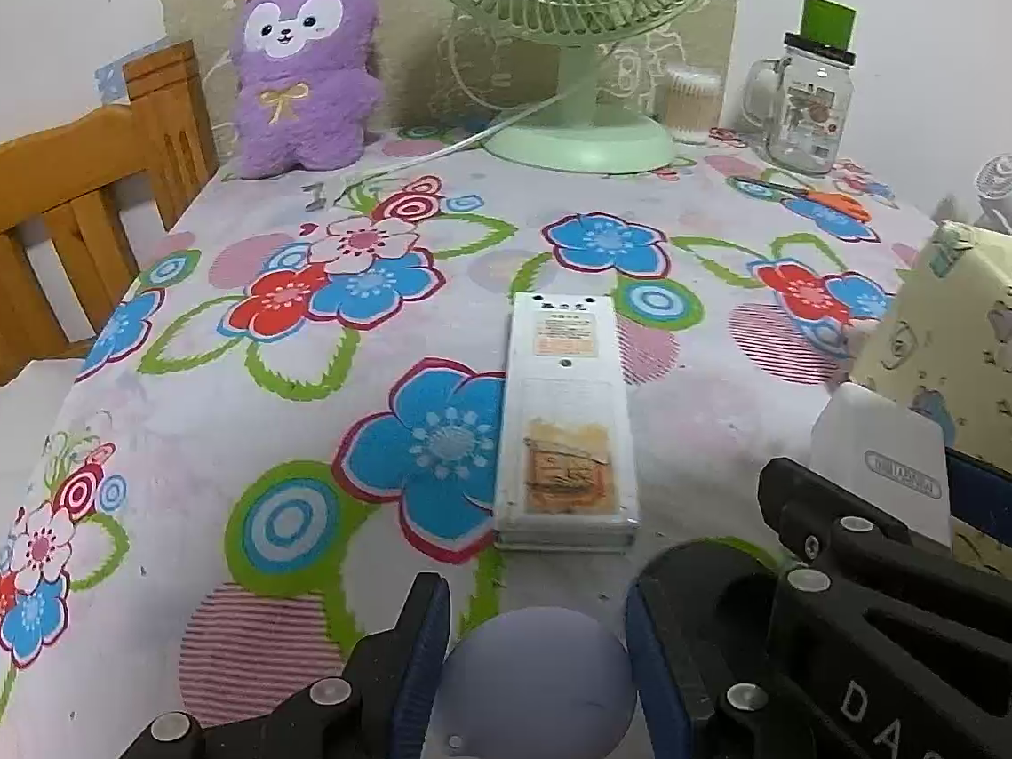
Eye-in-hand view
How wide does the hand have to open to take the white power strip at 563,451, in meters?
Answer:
The white power strip at 563,451: about 0.043 m.
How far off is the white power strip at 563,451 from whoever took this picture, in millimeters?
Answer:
The camera is 176 mm from the white power strip at 563,451.
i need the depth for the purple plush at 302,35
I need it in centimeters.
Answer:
Approximately 32.1 cm.
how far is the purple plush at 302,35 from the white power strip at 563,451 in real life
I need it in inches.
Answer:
Estimated: 16.5 in.
